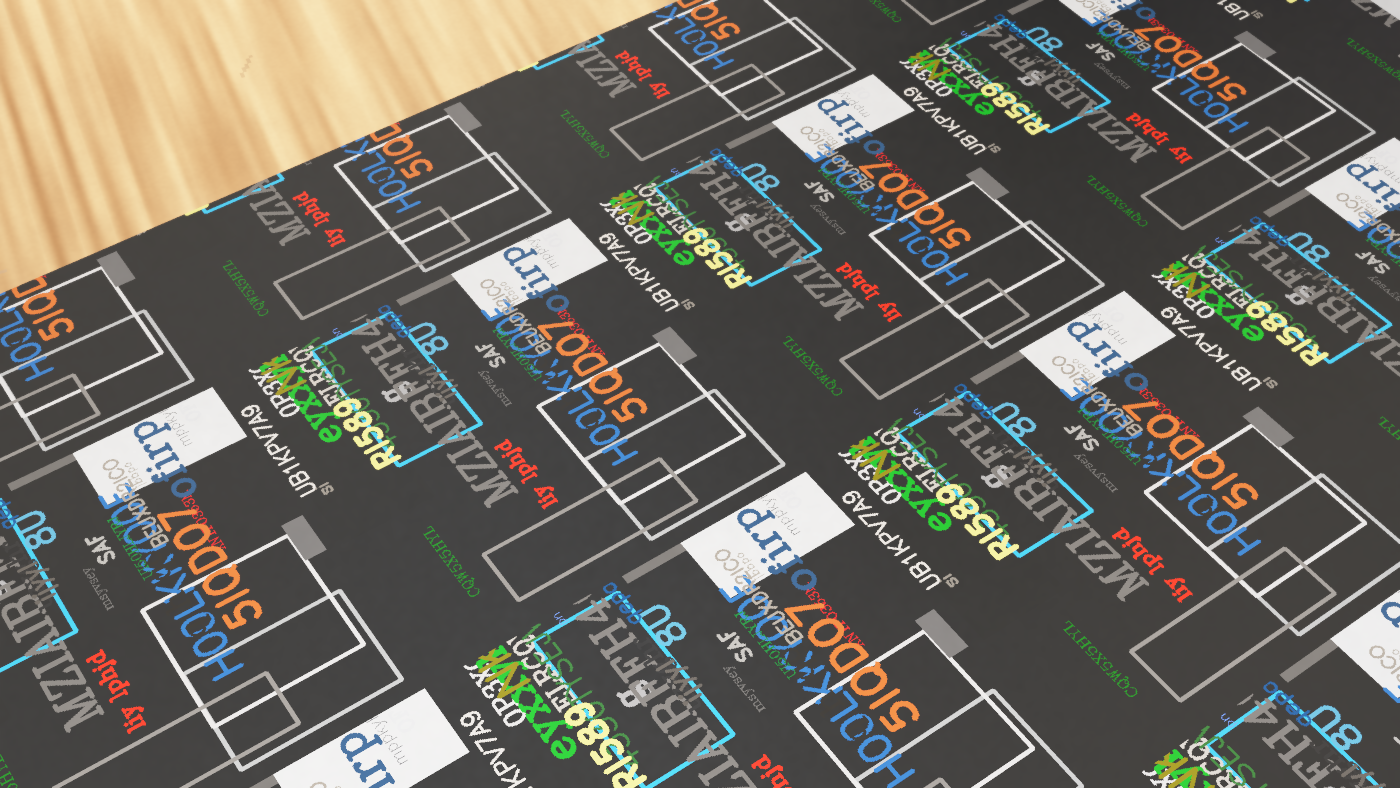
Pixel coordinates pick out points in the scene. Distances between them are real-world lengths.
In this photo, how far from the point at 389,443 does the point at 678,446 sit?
3.7cm

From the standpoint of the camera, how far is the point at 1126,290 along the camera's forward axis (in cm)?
25.5

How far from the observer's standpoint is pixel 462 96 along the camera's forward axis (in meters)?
0.28

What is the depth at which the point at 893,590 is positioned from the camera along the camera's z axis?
0.729ft

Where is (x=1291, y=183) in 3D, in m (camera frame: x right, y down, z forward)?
(0.085, -0.030, 0.269)

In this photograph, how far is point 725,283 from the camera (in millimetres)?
254

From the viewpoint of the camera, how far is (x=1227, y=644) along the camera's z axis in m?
0.22

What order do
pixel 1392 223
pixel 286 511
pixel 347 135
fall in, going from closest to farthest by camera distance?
pixel 286 511 → pixel 1392 223 → pixel 347 135

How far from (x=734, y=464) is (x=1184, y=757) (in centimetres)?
6.5

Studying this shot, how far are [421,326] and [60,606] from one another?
0.193 feet

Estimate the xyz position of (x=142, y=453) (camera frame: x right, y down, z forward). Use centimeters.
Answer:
(-7.0, 0.7, 23.4)

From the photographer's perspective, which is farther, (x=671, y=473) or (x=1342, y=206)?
(x=1342, y=206)

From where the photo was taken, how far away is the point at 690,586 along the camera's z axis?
222 millimetres

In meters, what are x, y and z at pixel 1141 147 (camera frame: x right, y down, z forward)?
(0.065, -0.036, 0.273)

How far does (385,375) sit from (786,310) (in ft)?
0.18

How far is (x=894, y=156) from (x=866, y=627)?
8.2cm

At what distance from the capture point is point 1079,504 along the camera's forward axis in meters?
0.23

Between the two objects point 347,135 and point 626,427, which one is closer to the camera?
point 626,427

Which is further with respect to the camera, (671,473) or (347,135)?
(347,135)

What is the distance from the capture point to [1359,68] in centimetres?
28.6

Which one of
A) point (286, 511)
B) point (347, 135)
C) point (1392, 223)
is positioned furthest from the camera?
point (347, 135)

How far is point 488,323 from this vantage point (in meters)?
0.25

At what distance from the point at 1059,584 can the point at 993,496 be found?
15 millimetres
